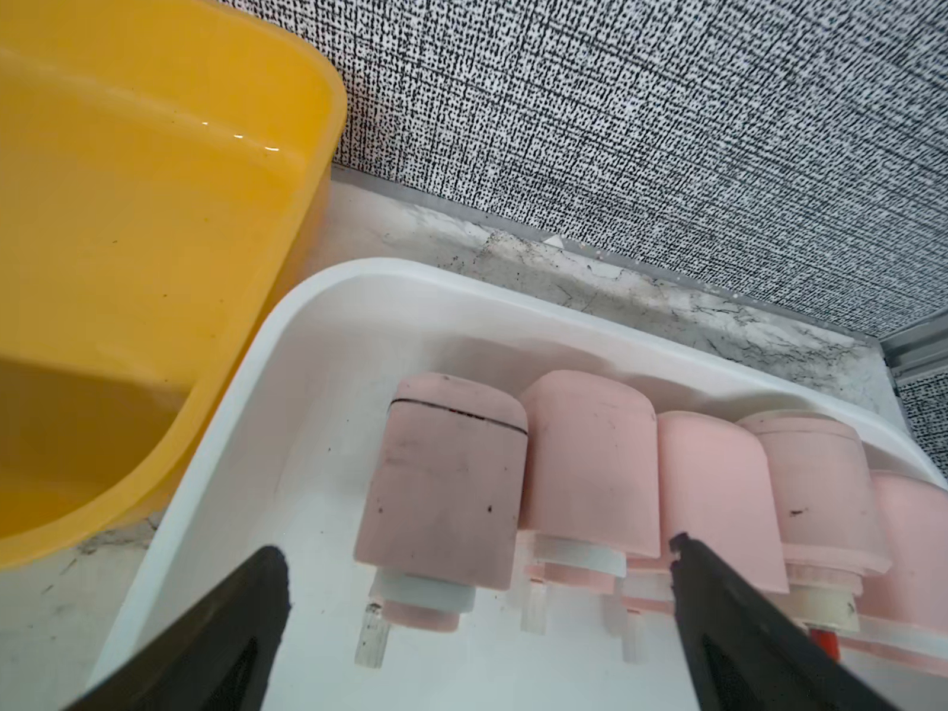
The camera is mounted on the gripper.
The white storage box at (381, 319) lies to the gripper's left.
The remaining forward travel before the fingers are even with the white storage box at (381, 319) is 0.110 m.
